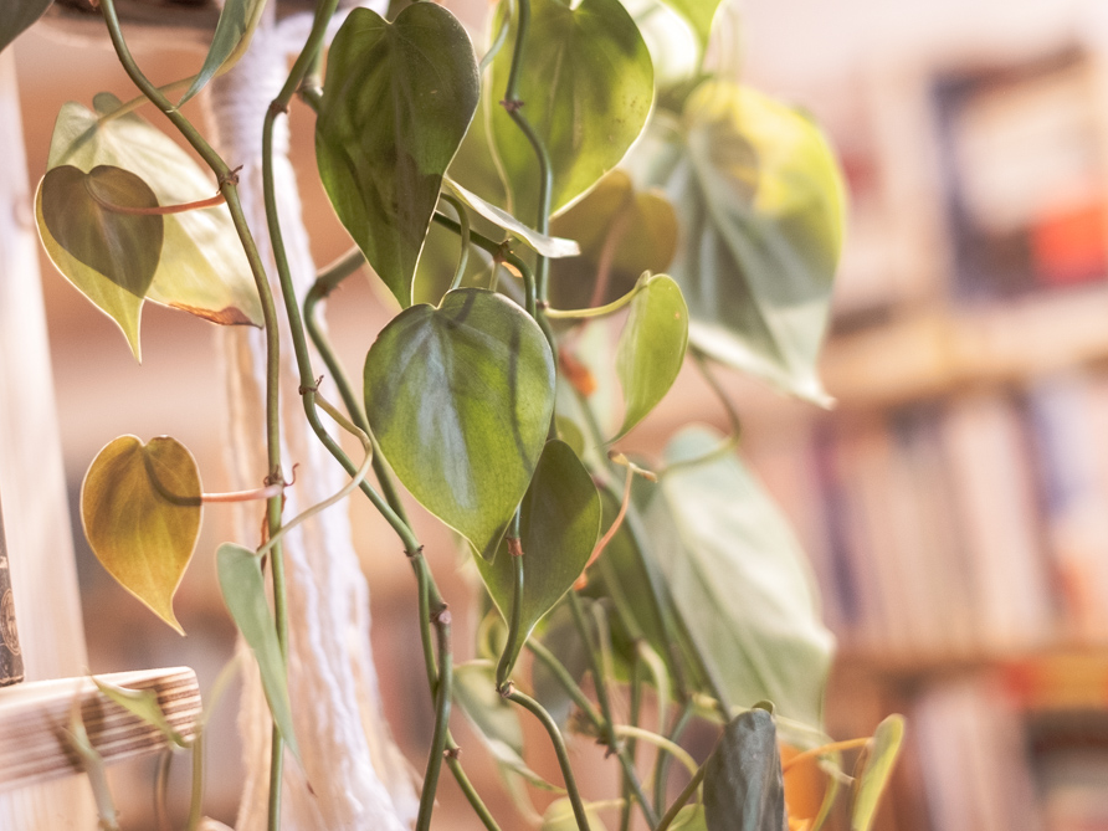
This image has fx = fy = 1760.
Query: Give me the direct distance from the surface at [385, 81] to the green leaf near [754, 229]. Round it.
Result: I get 19 centimeters.
Query: Work out whether the surface at [385, 81] or the green leaf near [754, 229] is the more distant one.
Result: It would be the green leaf near [754, 229].
Query: The surface at [714, 172] is how far from the camera? Round it.
Result: Estimated at 55 centimeters.
